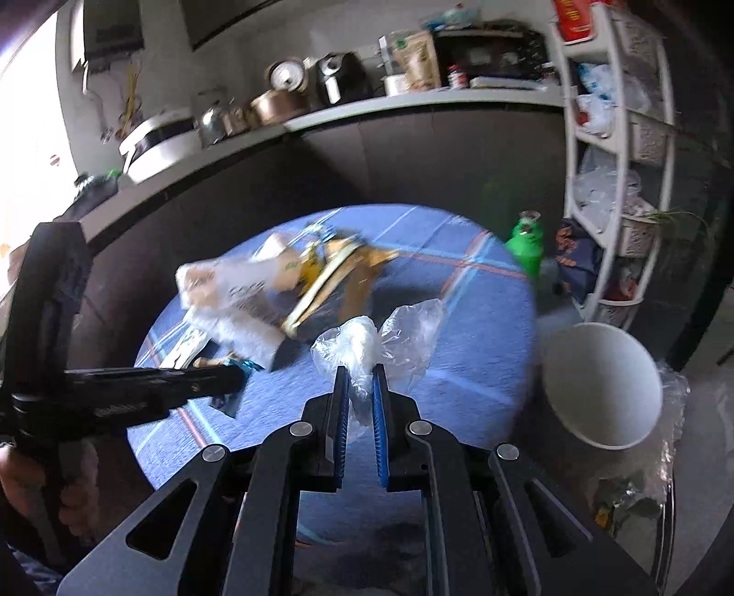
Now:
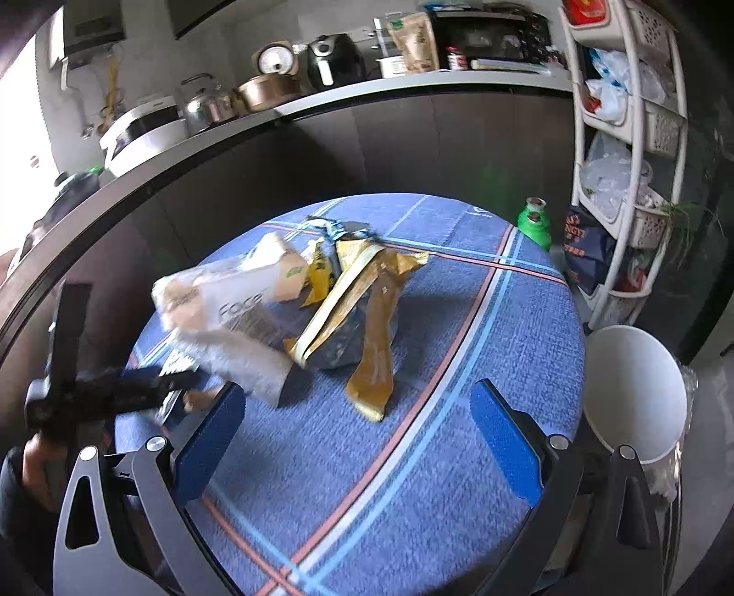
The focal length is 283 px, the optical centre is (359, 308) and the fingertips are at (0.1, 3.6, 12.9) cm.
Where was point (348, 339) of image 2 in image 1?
[330, 316]
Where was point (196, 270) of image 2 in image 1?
[212, 261]
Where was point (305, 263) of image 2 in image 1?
[300, 259]
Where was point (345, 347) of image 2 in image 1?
[326, 322]
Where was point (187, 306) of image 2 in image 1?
[204, 287]
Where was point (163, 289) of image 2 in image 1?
[185, 272]
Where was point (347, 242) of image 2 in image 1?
[335, 242]
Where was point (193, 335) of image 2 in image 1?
[206, 312]
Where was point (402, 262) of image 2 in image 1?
[375, 256]
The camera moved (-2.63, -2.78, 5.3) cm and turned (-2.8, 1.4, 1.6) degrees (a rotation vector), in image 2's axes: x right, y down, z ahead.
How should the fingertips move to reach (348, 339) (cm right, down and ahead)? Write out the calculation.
In image 1: (330, 316)
Lens distortion: small
Corrected for the turn = (330, 316) rotated by (2.8, -1.4, -1.6) degrees = (323, 303)
Shift in y = 303 - 339 = -36 px
Pixels from centre = 303 - 308 = -5 px
Depth = (focal length * move down - pixels from centre * move ahead) / shift = (283 * (-2.78) - (-5) * 5.3) / (-36) = (-786.74 - (-26.5)) / (-36) = -760.24 / (-36) = 21.1 cm
Right of the camera = (x - centre x) * depth / focal length = (348 - 359) * 21.1 / 283 = -0.8 cm
Down from the camera = (y - centre y) * depth / focal length = (339 - 308) * 21.1 / 283 = 2.3 cm
From the fingertips = (right, down, depth) - fingertips = (-0.8, 2.3, 21.1) - (0.1, 3.6, 12.9) = (-0.9, -1.3, 8.2) cm
If I closed now, would that point be between the fingertips? no
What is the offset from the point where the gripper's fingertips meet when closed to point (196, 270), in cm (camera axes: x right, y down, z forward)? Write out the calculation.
In image 1: (212, 261)
Lens distortion: significant, but it mostly cancels in the depth
Corrected for the turn = (212, 261) rotated by (2.8, -1.4, -1.6) degrees = (200, 250)
Shift in y = 250 - 270 = -20 px
Pixels from centre = 250 - 308 = -58 px
Depth = (focal length * move down - pixels from centre * move ahead) / shift = (283 * (-2.78) - (-58) * 5.3) / (-20) = (-786.74 - (-307.4)) / (-20) = -479.34 / (-20) = 24.0 cm
Right of the camera ≈ -15.9 cm
Down from the camera ≈ -3.7 cm
From the fingertips = (right, down, depth) - fingertips = (-15.9, -3.7, 24.0) - (0.1, 3.6, 12.9) = (-16.0, -7.3, 11.1) cm
If I closed now, would that point be between the fingertips? no
